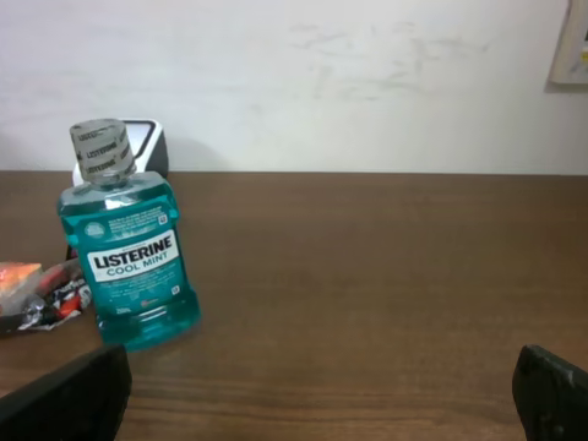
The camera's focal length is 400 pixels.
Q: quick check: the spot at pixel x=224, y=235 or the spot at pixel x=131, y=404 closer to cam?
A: the spot at pixel x=131, y=404
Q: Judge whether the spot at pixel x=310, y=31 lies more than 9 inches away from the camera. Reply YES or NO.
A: YES
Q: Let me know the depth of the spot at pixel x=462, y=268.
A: 15.9 inches
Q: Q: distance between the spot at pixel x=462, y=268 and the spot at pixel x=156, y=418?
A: 12.2 inches
